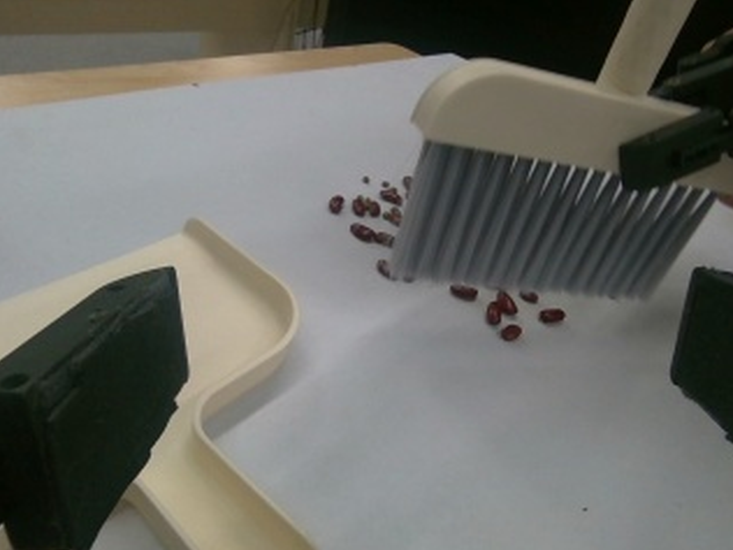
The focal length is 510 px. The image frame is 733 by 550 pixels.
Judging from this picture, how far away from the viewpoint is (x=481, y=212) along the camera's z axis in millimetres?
215

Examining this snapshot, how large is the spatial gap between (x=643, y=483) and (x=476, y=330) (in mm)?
101

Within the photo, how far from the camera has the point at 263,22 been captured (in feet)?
5.795

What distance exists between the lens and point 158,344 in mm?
80

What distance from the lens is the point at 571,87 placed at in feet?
0.626

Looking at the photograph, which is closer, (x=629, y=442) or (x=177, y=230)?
(x=629, y=442)

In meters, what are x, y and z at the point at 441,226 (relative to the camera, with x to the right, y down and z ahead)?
(0.033, -0.021, 0.216)

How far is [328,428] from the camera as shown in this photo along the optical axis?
20.2cm

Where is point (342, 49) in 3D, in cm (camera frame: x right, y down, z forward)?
(-3.2, -29.8, 66.6)

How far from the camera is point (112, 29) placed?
4.688 feet

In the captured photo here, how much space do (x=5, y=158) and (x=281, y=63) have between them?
13.69 inches

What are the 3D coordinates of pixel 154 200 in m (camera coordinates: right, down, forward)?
(-0.123, -0.043, 0.294)

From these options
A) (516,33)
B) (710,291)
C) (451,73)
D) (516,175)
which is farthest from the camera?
(516,33)

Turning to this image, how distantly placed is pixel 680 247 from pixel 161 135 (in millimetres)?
329

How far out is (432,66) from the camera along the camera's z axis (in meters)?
0.629

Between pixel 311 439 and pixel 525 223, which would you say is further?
pixel 525 223

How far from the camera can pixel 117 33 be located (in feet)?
4.747

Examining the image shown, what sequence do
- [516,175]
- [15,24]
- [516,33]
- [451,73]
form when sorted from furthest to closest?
1. [15,24]
2. [516,33]
3. [516,175]
4. [451,73]

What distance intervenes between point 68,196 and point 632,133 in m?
0.284

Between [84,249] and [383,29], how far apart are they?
134.1 centimetres

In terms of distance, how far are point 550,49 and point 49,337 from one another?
1.119 meters

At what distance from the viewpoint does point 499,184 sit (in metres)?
0.210

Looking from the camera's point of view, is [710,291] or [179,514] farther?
[179,514]
